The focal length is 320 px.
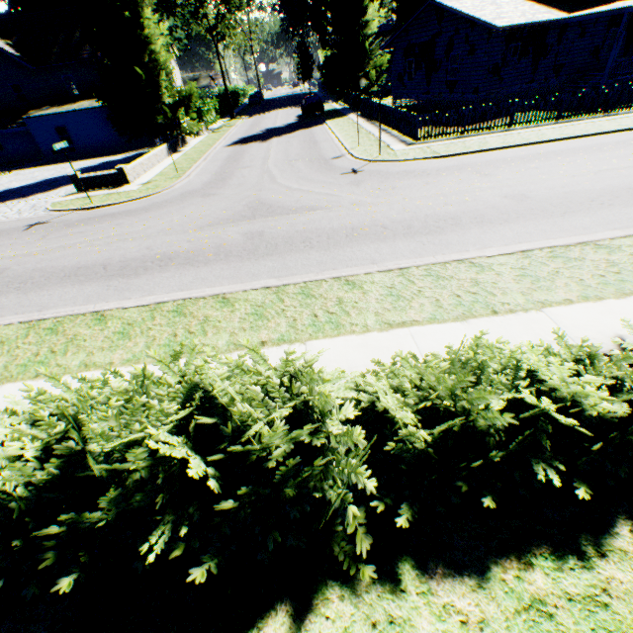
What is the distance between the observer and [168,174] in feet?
58.0

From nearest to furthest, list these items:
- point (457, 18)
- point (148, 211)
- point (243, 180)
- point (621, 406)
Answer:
1. point (621, 406)
2. point (148, 211)
3. point (243, 180)
4. point (457, 18)

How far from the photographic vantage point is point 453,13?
21.5 meters

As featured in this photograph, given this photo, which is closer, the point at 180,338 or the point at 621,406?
the point at 621,406

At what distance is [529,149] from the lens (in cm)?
1338

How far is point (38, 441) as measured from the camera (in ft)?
10.5

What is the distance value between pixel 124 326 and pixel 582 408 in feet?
24.0

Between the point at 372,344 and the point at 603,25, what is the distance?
3462cm

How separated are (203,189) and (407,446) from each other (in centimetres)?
1474

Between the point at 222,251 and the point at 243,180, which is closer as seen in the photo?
the point at 222,251

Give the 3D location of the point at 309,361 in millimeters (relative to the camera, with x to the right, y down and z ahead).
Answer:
(-82, 497, 3496)

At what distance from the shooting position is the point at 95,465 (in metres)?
2.68

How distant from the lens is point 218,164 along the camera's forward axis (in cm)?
1877

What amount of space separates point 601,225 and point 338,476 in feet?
29.2

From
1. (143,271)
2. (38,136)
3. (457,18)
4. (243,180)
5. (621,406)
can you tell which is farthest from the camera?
(38,136)

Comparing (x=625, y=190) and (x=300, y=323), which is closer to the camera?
(x=300, y=323)

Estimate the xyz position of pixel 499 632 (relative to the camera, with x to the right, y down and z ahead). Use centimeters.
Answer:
(148, 254, 255)

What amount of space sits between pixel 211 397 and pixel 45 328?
579 cm

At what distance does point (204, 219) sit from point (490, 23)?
71.1 ft

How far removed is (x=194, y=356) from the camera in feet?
12.8

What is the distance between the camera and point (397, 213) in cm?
962

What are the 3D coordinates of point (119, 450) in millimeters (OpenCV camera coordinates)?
(-1906, 1294, 3057)

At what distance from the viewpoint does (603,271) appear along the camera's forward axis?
5.95 metres
